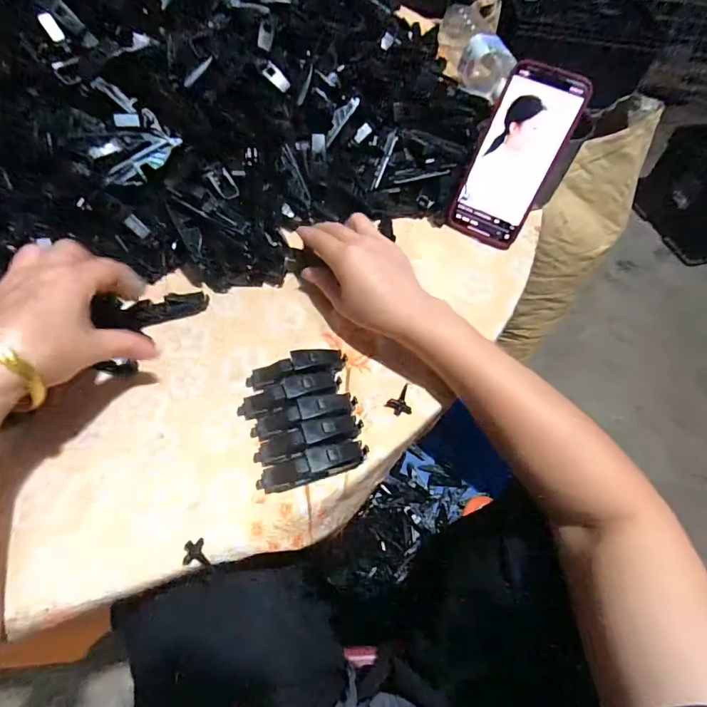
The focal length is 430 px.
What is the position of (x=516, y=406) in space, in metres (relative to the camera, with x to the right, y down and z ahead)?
(0.125, 0.041, 0.330)

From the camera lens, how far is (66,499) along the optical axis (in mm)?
294

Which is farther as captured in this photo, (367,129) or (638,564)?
(367,129)

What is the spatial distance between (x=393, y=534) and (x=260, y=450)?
74.2 centimetres

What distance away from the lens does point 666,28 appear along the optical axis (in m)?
1.46

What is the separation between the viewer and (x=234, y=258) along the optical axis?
399 mm

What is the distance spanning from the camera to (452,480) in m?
1.08

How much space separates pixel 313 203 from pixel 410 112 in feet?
0.49

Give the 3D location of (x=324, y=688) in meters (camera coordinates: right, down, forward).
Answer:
(-0.027, 0.312, 0.401)

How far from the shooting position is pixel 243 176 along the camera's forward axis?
41.9 cm

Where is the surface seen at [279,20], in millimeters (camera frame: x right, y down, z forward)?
(-75, -339, 437)

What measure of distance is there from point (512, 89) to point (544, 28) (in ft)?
5.82

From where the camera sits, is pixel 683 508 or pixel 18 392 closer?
pixel 18 392

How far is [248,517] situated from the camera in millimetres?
304

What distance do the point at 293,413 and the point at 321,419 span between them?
0.02 meters

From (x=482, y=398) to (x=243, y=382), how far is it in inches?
7.64

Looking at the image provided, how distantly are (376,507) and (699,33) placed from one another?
5.928 ft

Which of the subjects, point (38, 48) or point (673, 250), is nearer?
point (38, 48)

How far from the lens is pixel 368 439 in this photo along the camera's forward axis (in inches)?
13.33

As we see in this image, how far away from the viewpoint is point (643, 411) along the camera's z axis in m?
1.40

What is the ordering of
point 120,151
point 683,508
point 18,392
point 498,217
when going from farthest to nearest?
1. point 683,508
2. point 498,217
3. point 120,151
4. point 18,392

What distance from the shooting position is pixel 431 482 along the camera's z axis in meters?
1.07

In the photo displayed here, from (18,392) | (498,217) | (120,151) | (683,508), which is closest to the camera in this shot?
(18,392)
